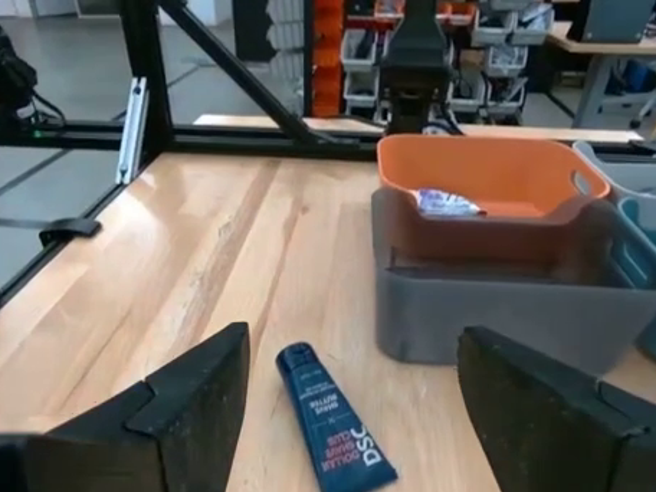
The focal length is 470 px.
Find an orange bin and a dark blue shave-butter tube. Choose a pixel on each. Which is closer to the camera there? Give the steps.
Orange bin: at (515, 174), depth ~ 52.2 cm
Dark blue shave-butter tube: at (353, 468), depth ~ 26.7 cm
Depths: 26.7 < 52.2
Closer: dark blue shave-butter tube
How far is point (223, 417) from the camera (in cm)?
8.4
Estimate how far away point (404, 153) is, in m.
0.520
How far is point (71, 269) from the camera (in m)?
0.443
